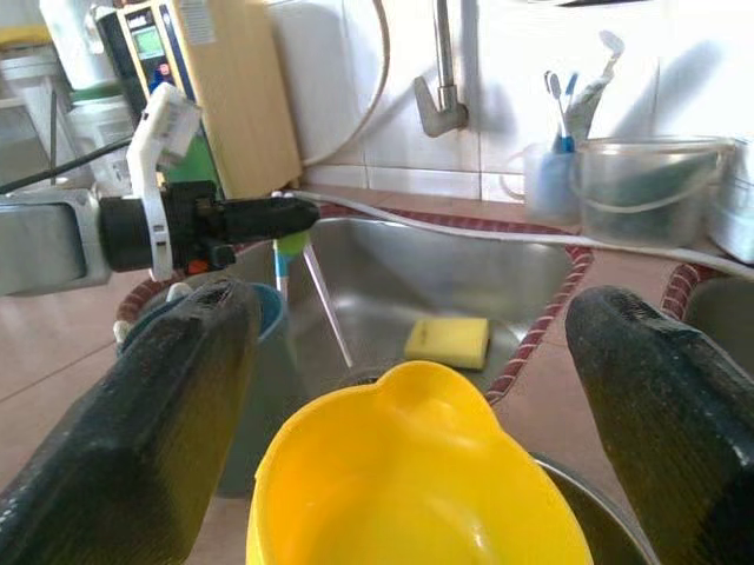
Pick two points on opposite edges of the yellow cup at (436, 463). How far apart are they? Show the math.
Actual span: about 10.1 cm
Endpoints: (260, 463), (536, 463)
Apparent span = 536 - 260 = 276 px
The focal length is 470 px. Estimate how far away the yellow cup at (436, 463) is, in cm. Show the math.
Depth = focal length * actual span / apparent span = 470 * 10.1 / 276 = 17.2 cm
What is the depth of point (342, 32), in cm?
65.1
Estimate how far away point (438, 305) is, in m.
0.636
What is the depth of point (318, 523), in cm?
17.1
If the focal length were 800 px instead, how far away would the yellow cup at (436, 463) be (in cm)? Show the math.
Depth = focal length * actual span / apparent span = 800 * 10.1 / 276 = 29.3 cm
